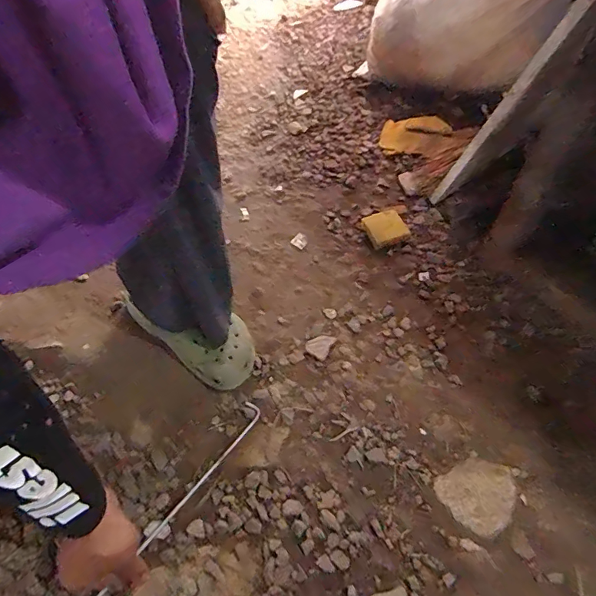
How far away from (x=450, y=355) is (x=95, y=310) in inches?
25.62

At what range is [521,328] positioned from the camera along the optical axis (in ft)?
2.539

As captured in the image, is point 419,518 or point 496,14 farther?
point 496,14

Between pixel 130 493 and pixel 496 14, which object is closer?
pixel 130 493

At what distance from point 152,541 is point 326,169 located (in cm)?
81.9

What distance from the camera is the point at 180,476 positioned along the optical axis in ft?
2.101

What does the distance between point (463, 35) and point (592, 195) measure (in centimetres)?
46.7

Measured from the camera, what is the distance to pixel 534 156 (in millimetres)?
769

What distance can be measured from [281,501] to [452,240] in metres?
0.606

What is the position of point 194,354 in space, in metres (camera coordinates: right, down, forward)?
(-0.171, 0.093, 0.714)

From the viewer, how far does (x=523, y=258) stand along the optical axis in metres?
0.817

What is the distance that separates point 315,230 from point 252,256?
0.151 metres

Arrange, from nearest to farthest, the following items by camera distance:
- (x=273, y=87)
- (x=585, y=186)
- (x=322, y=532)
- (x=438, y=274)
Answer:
(x=322, y=532), (x=585, y=186), (x=438, y=274), (x=273, y=87)

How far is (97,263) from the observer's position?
241mm

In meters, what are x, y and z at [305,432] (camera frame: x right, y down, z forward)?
(0.011, 0.210, 0.679)

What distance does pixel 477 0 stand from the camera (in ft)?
2.932

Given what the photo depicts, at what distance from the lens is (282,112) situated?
1.163 metres

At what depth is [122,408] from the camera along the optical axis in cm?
70.3

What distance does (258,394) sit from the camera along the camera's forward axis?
2.336 ft

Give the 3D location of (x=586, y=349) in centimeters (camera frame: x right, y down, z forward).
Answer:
(48.3, 8.6, 72.4)

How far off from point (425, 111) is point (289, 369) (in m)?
0.826

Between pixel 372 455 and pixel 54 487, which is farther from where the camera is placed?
pixel 372 455

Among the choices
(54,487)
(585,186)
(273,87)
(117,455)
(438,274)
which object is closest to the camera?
(54,487)
